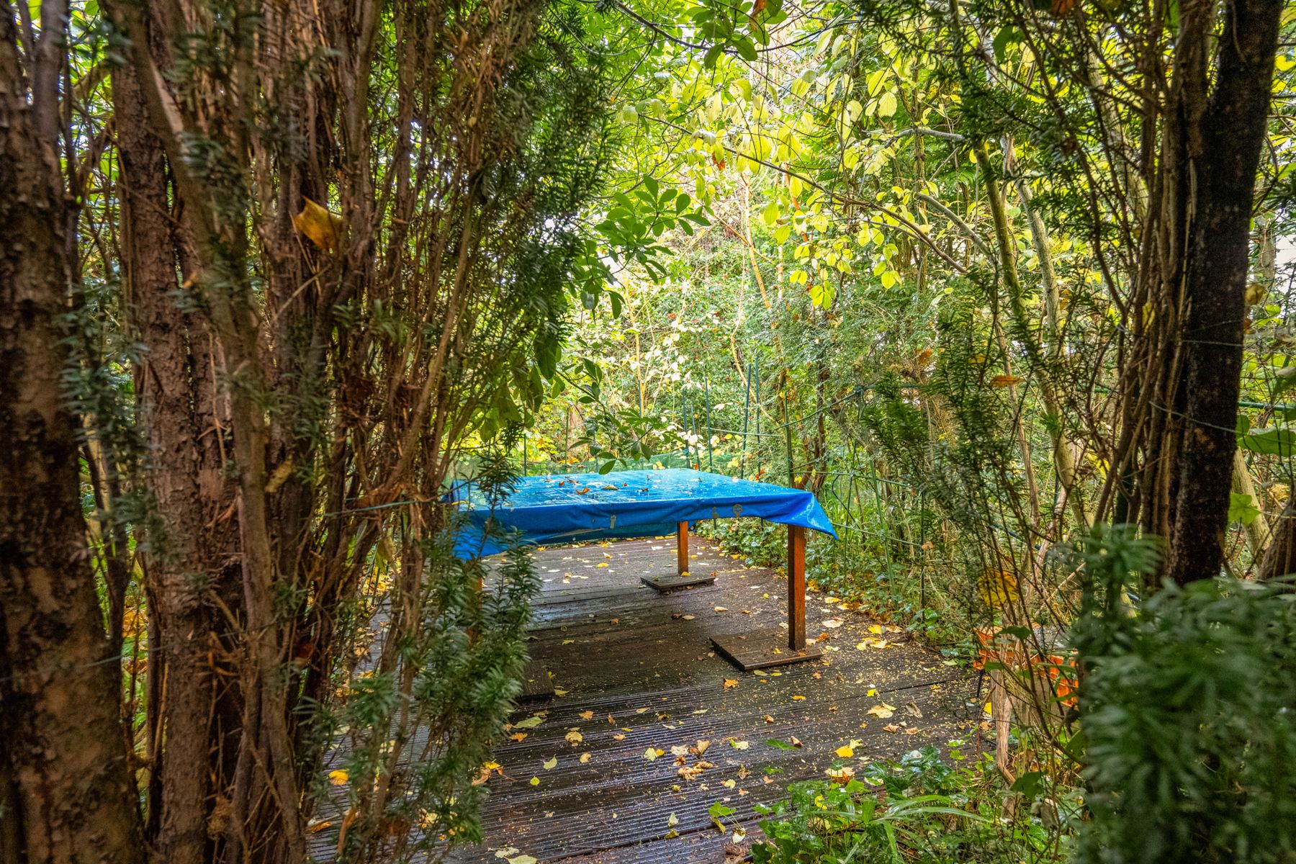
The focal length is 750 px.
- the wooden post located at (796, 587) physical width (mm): 86
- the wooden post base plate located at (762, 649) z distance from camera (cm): 379.9
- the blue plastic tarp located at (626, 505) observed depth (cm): 357.6
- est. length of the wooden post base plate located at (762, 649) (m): 0.563
